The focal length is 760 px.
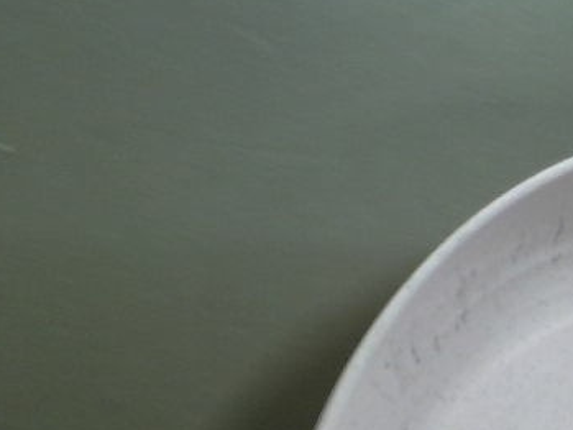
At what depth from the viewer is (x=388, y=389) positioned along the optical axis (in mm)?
170

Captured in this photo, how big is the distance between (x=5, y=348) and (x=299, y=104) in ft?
0.299

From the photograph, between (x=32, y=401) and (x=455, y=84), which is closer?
(x=32, y=401)

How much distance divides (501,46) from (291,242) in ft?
0.252

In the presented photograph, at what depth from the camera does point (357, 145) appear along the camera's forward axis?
19.5 cm

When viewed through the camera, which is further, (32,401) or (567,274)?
(567,274)

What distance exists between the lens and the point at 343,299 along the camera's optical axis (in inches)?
7.46

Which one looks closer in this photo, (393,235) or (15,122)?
(15,122)

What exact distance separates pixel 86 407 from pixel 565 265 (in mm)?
119

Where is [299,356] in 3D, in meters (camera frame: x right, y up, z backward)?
(0.003, -0.035, -0.185)

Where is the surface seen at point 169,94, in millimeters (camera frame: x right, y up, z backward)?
(-28, 29, -183)

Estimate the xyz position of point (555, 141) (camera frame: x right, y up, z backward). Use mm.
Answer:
(70, 19, -209)

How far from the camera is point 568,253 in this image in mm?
190

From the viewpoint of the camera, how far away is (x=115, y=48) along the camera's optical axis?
18.1cm

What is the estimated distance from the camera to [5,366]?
16.6cm

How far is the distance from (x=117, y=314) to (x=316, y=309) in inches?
1.90

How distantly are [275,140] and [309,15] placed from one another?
0.033 m

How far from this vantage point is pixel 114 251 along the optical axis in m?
0.175

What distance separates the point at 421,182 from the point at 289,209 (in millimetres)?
35

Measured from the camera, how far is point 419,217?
0.197 m

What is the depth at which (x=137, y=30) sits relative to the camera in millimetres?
182
